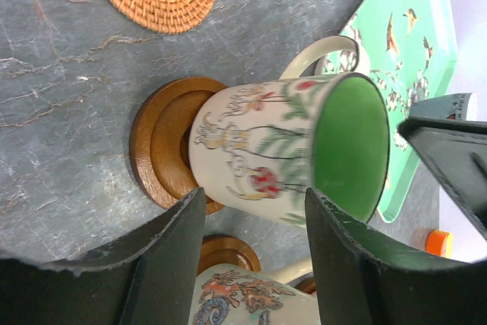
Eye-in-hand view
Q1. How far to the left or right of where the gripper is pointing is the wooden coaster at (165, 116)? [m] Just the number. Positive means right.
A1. -0.065

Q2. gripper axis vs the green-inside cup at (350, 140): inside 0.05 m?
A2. no

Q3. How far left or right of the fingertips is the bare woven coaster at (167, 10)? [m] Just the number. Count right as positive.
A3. -0.062

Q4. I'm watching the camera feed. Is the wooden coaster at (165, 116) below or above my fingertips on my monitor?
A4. above

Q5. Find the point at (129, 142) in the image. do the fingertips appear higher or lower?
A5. lower

